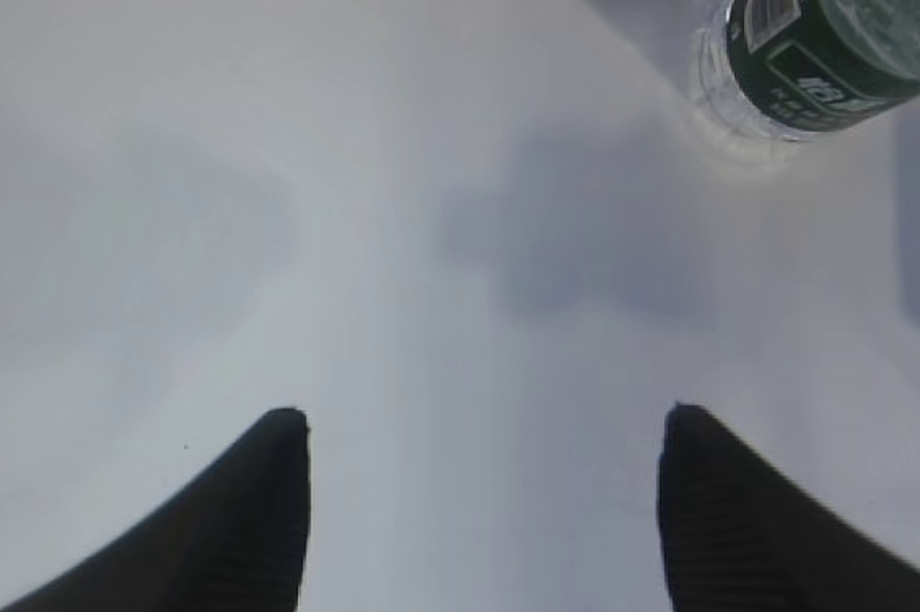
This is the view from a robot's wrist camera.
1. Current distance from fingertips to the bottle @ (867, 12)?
Roughly 15.1 cm.
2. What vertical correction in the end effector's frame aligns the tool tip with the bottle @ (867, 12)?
Up by 5.7 cm.
